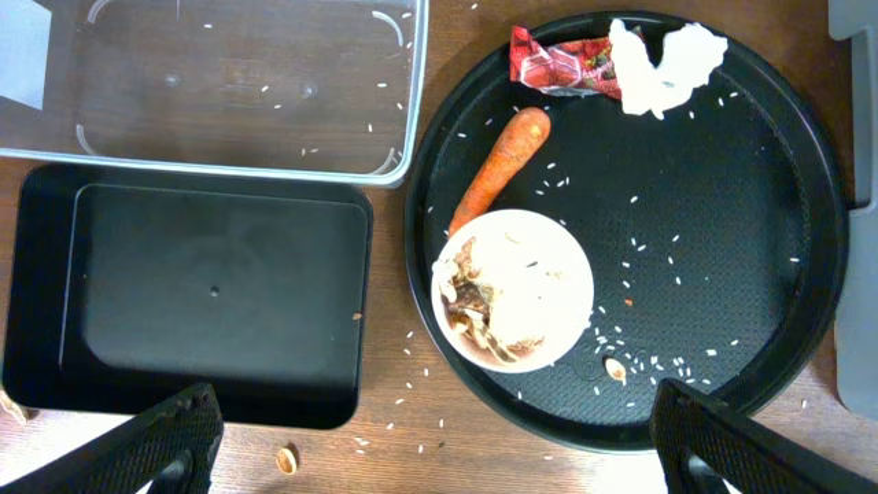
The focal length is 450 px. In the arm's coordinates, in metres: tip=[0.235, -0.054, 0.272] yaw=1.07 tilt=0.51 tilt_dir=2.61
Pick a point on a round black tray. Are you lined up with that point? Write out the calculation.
Round black tray: pixel (741, 206)
Spot straight below the gripper: (433, 311)
Error right in the image: about 0.263 m
Error up in the image: about 0.087 m
Image right, in the arm's axes = (cos(yaw), sin(yaw)) = (cos(1.07), sin(1.07)) = (0.480, 0.877)
Image up, in the arm's axes = (-sin(yaw), cos(yaw)) = (-0.877, 0.480)
Move = error right * image right + error up * image up = 0.263 * (0.480, 0.877) + 0.087 * (-0.877, 0.480) = (0.050, 0.272) m
Target = tip + move = (0.235, -0.054) + (0.050, 0.272) = (0.285, 0.218) m
Distance to move = sqrt(0.050^2 + 0.272^2) = 0.277 m
Lined up (within 0.02 m)? 0.277 >= 0.02, so no
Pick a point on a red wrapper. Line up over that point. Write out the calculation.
Red wrapper: pixel (561, 62)
Spot straight below the gripper: (433, 311)
Error right in the image: about 0.102 m
Error up in the image: about 0.199 m
Image right, in the arm's axes = (cos(yaw), sin(yaw)) = (cos(1.07), sin(1.07)) = (0.480, 0.877)
Image up, in the arm's axes = (-sin(yaw), cos(yaw)) = (-0.877, 0.480)
Move = error right * image right + error up * image up = 0.102 * (0.480, 0.877) + 0.199 * (-0.877, 0.480) = (-0.126, 0.185) m
Target = tip + move = (0.235, -0.054) + (-0.126, 0.185) = (0.109, 0.131) m
Distance to move = sqrt((-0.126)^2 + 0.185^2) = 0.224 m
Lined up to begin with (within 0.02 m)? 0.224 >= 0.02, so no
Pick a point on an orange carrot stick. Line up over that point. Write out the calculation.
Orange carrot stick: pixel (497, 169)
Spot straight below the gripper: (433, 311)
Error right in the image: about 0.050 m
Error up in the image: about 0.111 m
Image right, in the arm's axes = (cos(yaw), sin(yaw)) = (cos(1.07), sin(1.07)) = (0.480, 0.877)
Image up, in the arm's axes = (-sin(yaw), cos(yaw)) = (-0.877, 0.480)
Move = error right * image right + error up * image up = 0.050 * (0.480, 0.877) + 0.111 * (-0.877, 0.480) = (-0.073, 0.097) m
Target = tip + move = (0.235, -0.054) + (-0.073, 0.097) = (0.162, 0.043) m
Distance to move = sqrt((-0.073)^2 + 0.097^2) = 0.121 m
Lined up to begin with (within 0.02 m)? 0.121 >= 0.02, so no
